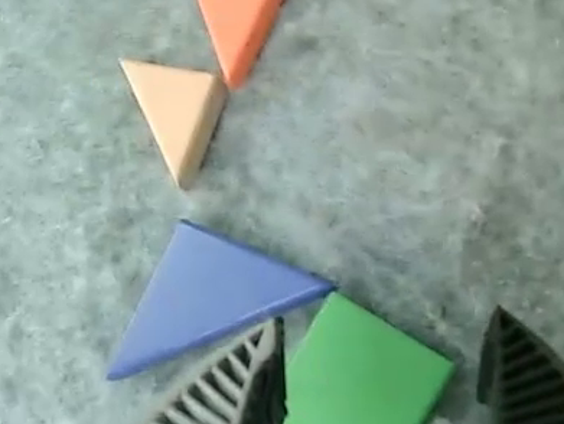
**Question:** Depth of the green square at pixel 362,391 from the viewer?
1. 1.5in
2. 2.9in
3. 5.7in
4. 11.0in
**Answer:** 3

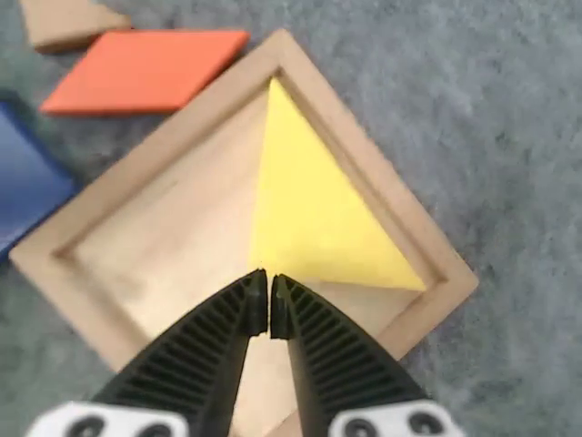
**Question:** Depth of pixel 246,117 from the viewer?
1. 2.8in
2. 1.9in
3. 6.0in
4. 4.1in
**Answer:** 3

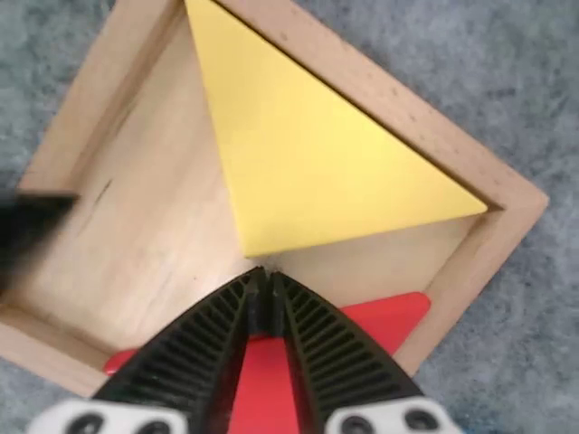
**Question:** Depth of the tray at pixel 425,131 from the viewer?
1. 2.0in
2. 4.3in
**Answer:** 2

